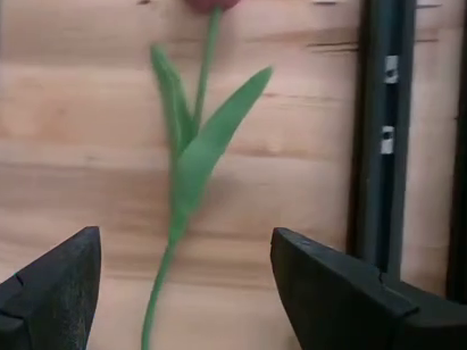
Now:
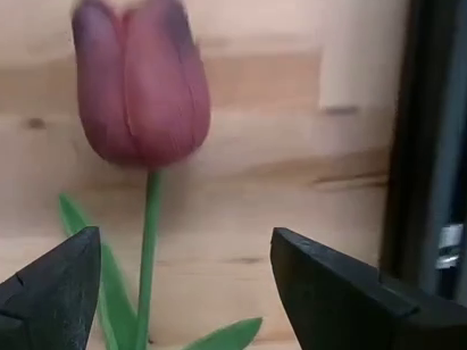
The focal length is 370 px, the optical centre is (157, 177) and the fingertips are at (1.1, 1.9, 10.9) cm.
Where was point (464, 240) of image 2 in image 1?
[400, 65]
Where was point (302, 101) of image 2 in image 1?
out of view
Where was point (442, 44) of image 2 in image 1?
out of view
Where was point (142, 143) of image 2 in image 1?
out of view
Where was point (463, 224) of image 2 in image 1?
[398, 56]
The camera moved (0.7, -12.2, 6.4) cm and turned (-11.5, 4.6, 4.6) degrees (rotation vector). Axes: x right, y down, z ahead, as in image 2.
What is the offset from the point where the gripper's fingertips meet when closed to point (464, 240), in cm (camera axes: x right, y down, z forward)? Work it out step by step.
Same point in image 1: (400, 65)
Lens distortion: small
Corrected for the turn = (400, 65) rotated by (11.5, -4.6, -4.6) degrees = (366, -34)
Disparity in y = -34 - 240 = -274 px
Pixels from centre = -34 - 177 = -211 px
Depth = (focal length * move down - pixels from centre * move ahead) / disparity = (370 * (-12.2) - (-211) * 6.4) / (-274) = (-4514 - (-1350.4)) / (-274) = -3163.6 / (-274) = 11.5 cm
Right of the camera: about 9.7 cm
Down from the camera: about 2.0 cm
Offset = (right, down, depth) - fingertips = (9.7, 2.0, 11.5) - (1.1, 1.9, 10.9) = (8.6, 0.1, 0.6) cm
Would closing now pinch that exact spot? no
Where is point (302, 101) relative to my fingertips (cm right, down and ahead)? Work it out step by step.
Same point in image 1: out of view, so can't triangulate
Estimated depth: about 12.3 cm
Right of the camera = (x - centre x) * depth / focal length = (302 - 157) * 12.3 / 370 = 4.8 cm
Down from the camera = (y - centre y) * depth / focal length = (101 - 177) * 12.3 / 370 = -2.5 cm
Offset = (right, down, depth) - fingertips = (4.8, -2.5, 12.3) - (1.1, 1.9, 10.9) = (3.7, -4.4, 1.4) cm
Would closing now pinch that exact spot? no
